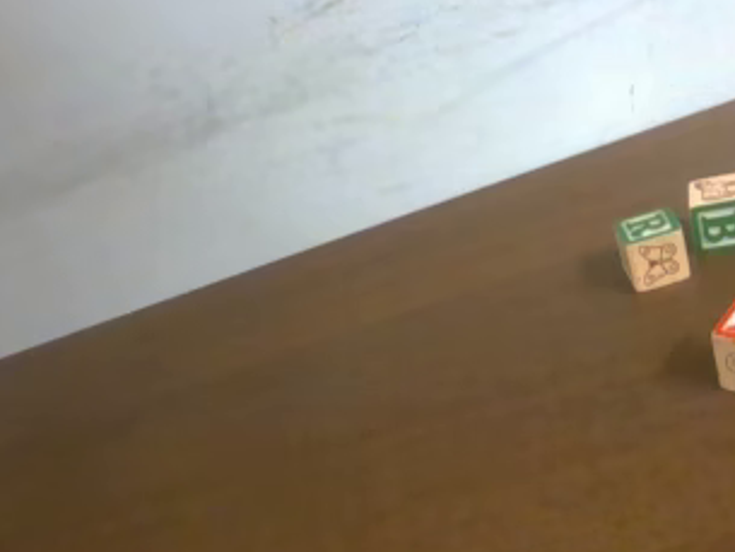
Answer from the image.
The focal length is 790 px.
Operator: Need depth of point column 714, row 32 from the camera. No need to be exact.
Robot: 57 centimetres
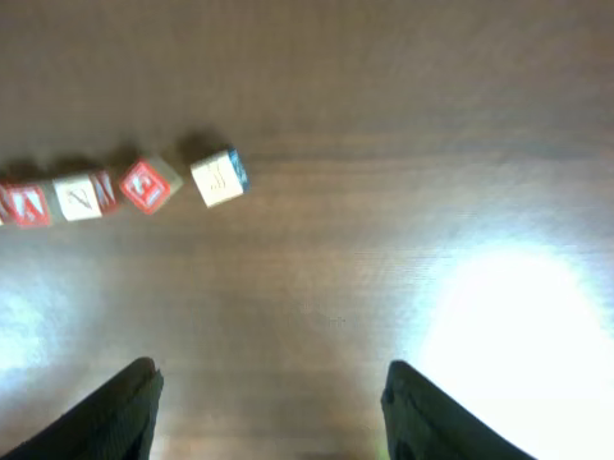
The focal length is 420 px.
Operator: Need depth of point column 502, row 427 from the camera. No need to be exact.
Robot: 40 centimetres
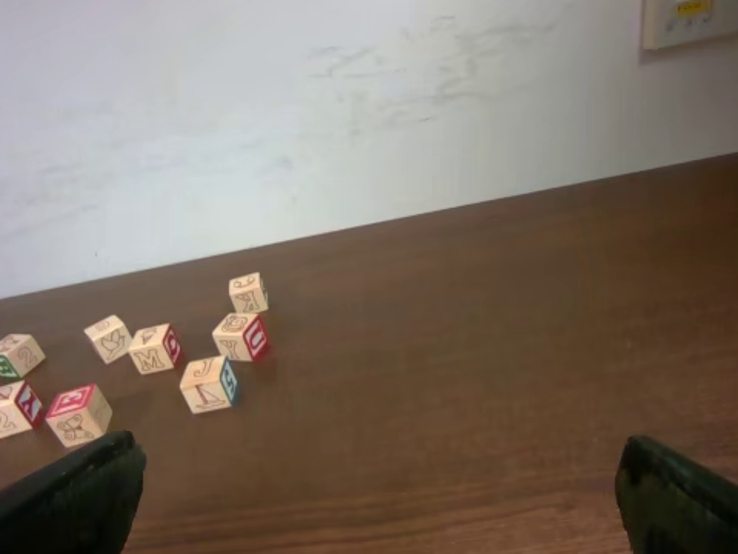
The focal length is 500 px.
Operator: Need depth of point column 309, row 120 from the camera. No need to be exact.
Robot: 57 centimetres
